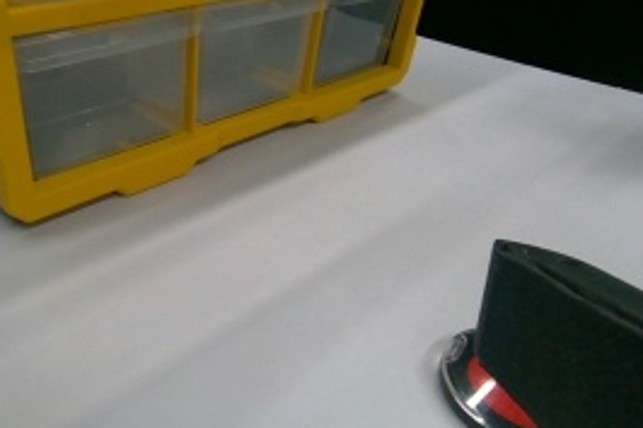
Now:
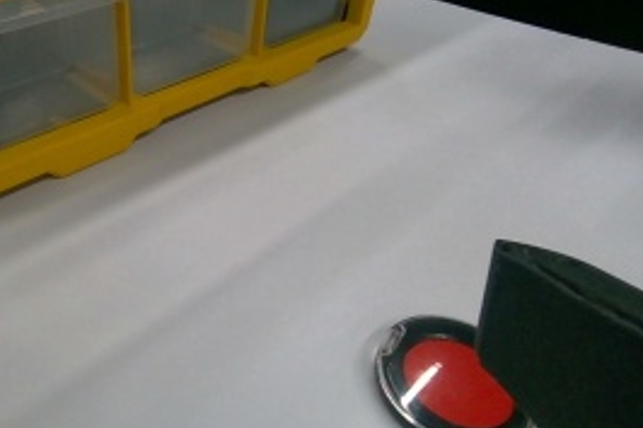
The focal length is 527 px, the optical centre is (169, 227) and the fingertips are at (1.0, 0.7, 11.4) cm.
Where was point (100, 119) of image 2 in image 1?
[165, 144]
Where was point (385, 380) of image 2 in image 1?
[451, 385]
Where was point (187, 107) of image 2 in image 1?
[243, 137]
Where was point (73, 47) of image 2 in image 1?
[137, 80]
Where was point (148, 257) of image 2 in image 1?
[212, 269]
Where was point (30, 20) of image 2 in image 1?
[116, 49]
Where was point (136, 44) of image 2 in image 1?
[202, 77]
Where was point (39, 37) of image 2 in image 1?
[108, 70]
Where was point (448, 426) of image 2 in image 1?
out of view
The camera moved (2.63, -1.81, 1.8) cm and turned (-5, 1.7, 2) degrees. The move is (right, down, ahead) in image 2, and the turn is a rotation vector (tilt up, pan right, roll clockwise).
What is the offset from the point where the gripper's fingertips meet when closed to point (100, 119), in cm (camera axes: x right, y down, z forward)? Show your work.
Same point in image 1: (165, 144)
Lens distortion: small
Corrected for the turn = (165, 144) rotated by (5, -1.7, -2) degrees = (145, 96)
Shift in x = 145 − 100 = 45 px
Pixels from centre = 145 − 169 = -24 px
Depth = (focal length × move right − pixels from centre × move ahead) / shift = (527 × 2.63 − (-24) × 1.8) / 45 = (1386.01 − (-43.2)) / 45 = 1429.21 / 45 = 31.8 cm
Right of the camera = (x − centre x) × depth / focal length = (100 − 169) × 31.8 / 527 = -4.2 cm
Down from the camera = (y − centre y) × depth / focal length = (119 − 227) × 31.8 / 527 = -6.5 cm
From the fingertips = (right, down, depth) − fingertips = (-4.2, -6.5, 31.8) − (1.0, 0.7, 11.4) = (-5.2, -7.2, 20.4) cm
If I closed now, would that point be between the fingertips? no
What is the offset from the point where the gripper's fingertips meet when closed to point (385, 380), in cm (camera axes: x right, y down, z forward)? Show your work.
Same point in image 1: (451, 385)
Lens distortion: small
Corrected for the turn = (451, 385) rotated by (5, -1.7, -2) degrees = (430, 325)
Shift in y = 325 − 380 = -55 px
Pixels from centre = 325 − 227 = 98 px
Depth = (focal length × move down − pixels from centre × move ahead) / shift = (527 × (-1.81) − 98 × 1.8) / (-55) = (-953.87 − 176.4) / (-55) = -1130.27 / (-55) = 20.6 cm
Right of the camera = (x − centre x) × depth / focal length = (385 − 169) × 20.6 / 527 = 8.4 cm
Down from the camera = (y − centre y) × depth / focal length = (380 − 227) × 20.6 / 527 = 6.0 cm
From the fingertips = (right, down, depth) − fingertips = (8.4, 6.0, 20.6) − (1.0, 0.7, 11.4) = (7.4, 5.3, 9.2) cm
If I closed now, would that point be between the fingertips? no
